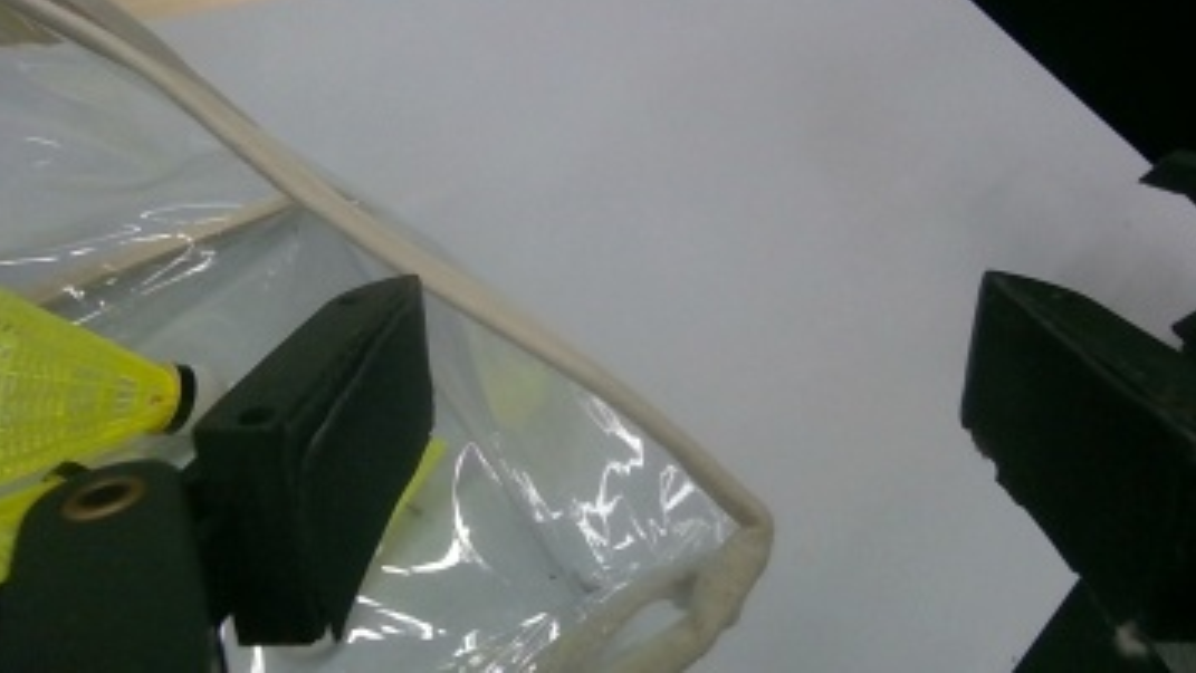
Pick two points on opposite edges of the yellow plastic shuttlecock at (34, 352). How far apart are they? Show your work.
Real size ≈ 5.6 cm
Opposite edges: (15, 294), (69, 456)
Apparent size = √((69 - 15)² + (456 - 294)²) = 171 px
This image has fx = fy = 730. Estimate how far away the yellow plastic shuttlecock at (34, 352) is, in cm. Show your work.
Depth = focal length × real size / apparent size = 730 × 5.6 / 171 = 23.9 cm
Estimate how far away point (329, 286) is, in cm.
32.9
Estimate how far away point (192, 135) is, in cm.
34.7
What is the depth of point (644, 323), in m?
0.369
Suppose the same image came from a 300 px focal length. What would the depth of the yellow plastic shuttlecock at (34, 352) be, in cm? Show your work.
Depth = focal length × real size / apparent size = 300 × 5.6 / 171 = 9.8 cm
